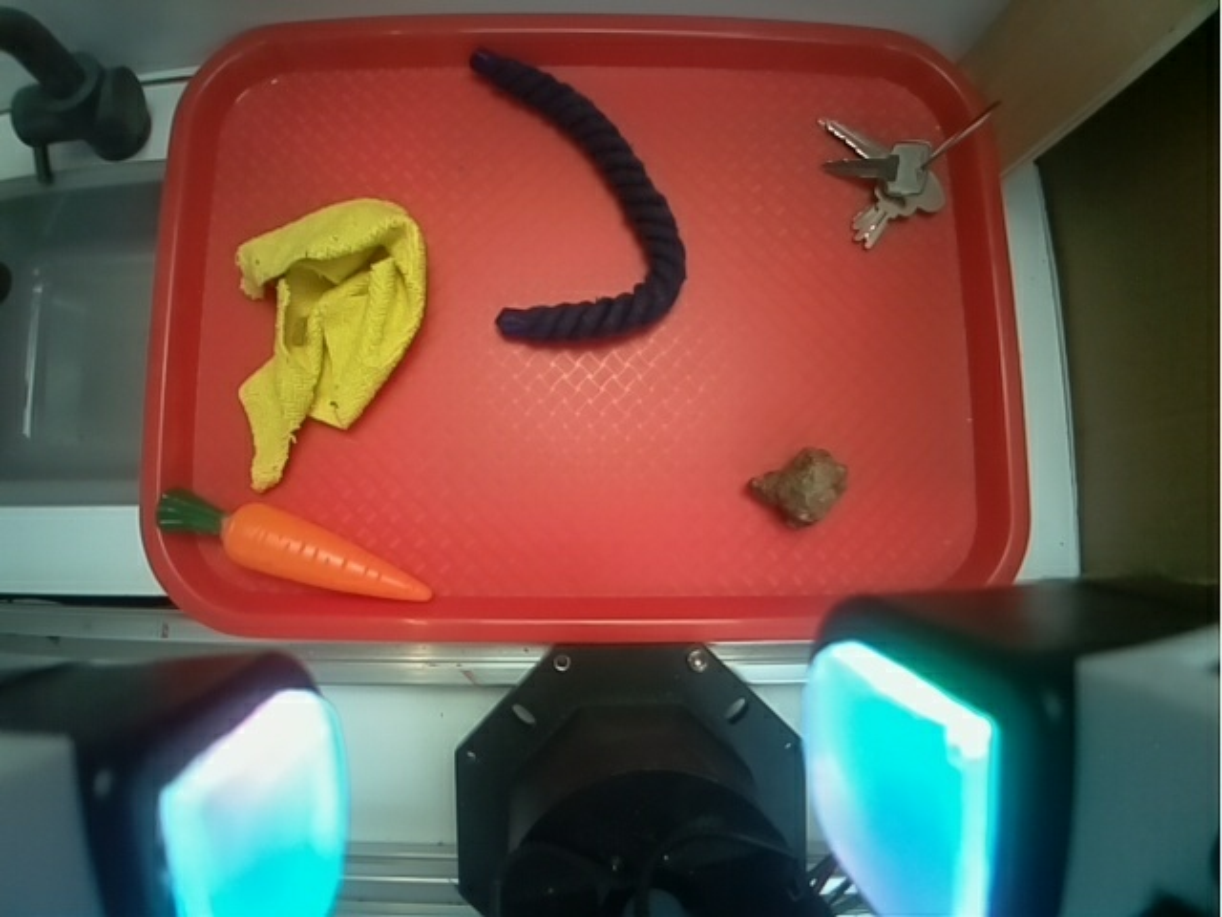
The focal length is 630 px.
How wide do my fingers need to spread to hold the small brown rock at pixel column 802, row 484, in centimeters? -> Approximately 3.0 cm
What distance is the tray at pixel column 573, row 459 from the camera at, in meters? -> Approximately 0.300 m
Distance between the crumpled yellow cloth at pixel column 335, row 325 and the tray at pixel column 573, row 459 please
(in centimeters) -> Approximately 13.0 cm
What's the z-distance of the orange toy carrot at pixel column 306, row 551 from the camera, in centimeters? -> Approximately 28.1 cm
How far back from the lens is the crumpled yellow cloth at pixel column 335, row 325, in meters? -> Approximately 0.297 m
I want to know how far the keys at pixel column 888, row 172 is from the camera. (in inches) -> Approximately 12.0 in
